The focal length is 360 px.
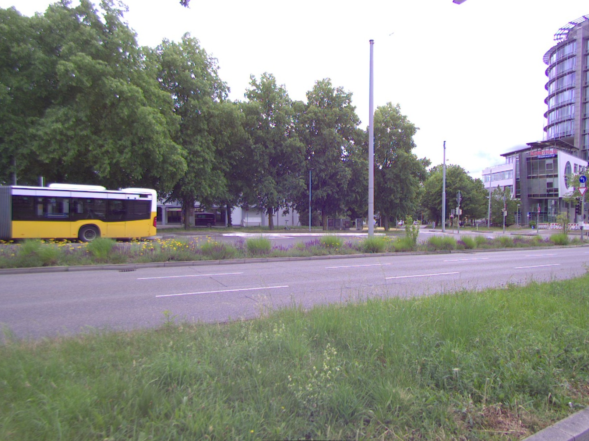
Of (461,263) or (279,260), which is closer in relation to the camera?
(461,263)

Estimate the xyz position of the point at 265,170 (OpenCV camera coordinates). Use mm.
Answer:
(-2735, -4664, 35213)

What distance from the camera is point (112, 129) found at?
23331mm

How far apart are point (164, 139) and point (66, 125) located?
543 cm

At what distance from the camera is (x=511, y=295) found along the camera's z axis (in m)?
5.93

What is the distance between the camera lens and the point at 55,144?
21.2 meters

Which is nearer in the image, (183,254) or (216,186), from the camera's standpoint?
(183,254)

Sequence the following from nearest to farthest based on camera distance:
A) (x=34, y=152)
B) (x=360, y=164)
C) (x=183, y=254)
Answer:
1. (x=183, y=254)
2. (x=34, y=152)
3. (x=360, y=164)

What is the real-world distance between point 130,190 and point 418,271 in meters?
17.0

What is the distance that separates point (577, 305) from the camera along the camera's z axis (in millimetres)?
5044

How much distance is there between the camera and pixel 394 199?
38934 mm

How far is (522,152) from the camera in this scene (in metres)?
71.4

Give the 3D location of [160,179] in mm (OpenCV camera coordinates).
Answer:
(-9370, -2774, 25977)

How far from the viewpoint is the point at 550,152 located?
67799 millimetres

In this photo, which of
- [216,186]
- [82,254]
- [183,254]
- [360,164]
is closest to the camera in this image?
[82,254]

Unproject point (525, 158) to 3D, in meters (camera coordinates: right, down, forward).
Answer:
(46.88, -12.20, 71.52)

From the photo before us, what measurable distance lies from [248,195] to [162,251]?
22158 millimetres

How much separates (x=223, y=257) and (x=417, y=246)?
11.0 meters

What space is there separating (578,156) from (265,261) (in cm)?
9102

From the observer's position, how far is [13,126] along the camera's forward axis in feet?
73.5

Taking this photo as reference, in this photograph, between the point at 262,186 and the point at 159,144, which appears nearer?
the point at 159,144

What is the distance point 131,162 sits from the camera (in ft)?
77.6

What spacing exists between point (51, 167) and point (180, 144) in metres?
8.62
